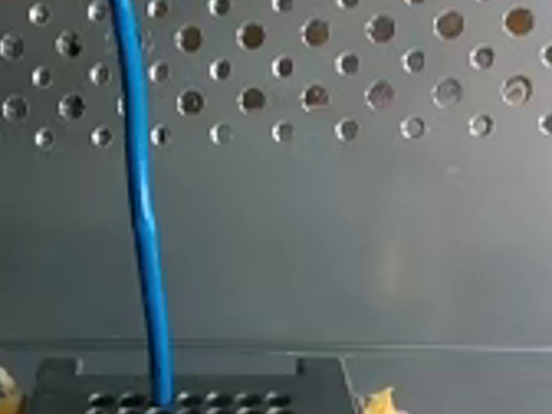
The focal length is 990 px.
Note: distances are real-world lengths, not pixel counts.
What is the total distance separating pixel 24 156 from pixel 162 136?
0.05 meters

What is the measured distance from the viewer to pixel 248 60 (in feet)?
1.05

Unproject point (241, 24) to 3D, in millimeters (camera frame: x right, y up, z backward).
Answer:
(-11, 57, -320)

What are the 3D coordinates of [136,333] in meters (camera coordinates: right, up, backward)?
(-0.047, -0.042, -0.328)

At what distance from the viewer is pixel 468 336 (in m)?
0.32

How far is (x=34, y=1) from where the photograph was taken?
326 mm

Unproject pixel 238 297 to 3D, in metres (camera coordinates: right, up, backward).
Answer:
(-0.012, -0.030, -0.324)

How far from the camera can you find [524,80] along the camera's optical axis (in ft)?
1.03

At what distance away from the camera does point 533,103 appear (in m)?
0.31

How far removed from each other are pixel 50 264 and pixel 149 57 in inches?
3.01

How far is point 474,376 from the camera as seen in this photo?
318mm

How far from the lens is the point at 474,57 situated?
1.040 ft

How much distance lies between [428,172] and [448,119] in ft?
0.06

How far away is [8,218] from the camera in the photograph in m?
0.33

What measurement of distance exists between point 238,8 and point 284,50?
0.02 metres

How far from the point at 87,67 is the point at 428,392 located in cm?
15.3

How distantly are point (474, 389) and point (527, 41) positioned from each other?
0.11 meters

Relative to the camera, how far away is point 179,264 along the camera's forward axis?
1.068ft
